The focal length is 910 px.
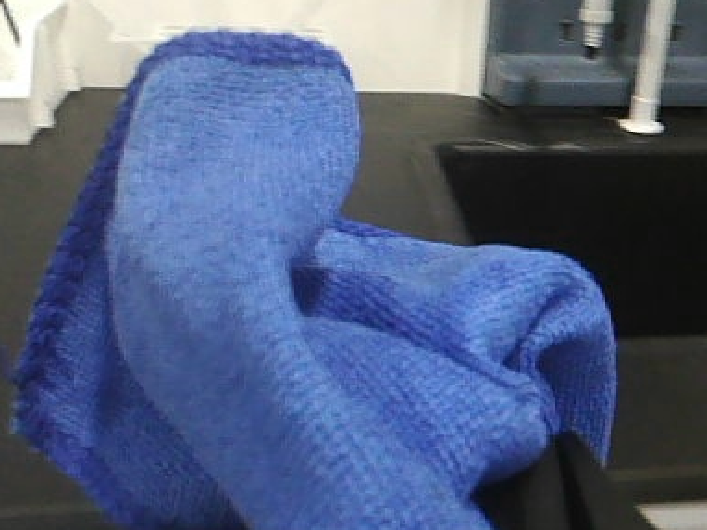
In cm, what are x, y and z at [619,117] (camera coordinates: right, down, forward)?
(30.5, -17.0, 103.5)

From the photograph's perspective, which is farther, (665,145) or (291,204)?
(665,145)

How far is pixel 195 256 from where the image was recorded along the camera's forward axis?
112mm

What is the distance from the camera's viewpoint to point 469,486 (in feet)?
0.319

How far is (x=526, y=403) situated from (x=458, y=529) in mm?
24

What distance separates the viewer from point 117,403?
5.08 inches

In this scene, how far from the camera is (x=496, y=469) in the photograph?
10.2cm

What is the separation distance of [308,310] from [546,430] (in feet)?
0.113

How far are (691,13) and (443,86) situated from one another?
31.4 cm

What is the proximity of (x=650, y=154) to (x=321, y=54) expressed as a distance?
2.953ft

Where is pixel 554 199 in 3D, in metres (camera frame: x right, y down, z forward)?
(0.216, -0.071, 0.978)

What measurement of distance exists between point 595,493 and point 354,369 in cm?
3.0

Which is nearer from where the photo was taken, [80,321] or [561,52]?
[80,321]

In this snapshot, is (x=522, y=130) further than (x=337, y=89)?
Yes

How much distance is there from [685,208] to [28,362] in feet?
3.117

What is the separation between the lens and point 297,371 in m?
0.101

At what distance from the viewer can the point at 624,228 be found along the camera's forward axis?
0.997 m

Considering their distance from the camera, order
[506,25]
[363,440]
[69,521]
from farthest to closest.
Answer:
[506,25] > [69,521] > [363,440]

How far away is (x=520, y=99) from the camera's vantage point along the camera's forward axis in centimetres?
103.3

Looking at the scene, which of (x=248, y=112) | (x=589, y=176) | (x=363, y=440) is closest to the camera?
(x=363, y=440)

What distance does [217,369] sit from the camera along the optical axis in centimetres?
10.6

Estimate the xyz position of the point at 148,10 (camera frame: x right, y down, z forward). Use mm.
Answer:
(-232, -291, 1079)

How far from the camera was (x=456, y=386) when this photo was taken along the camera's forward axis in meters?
0.105
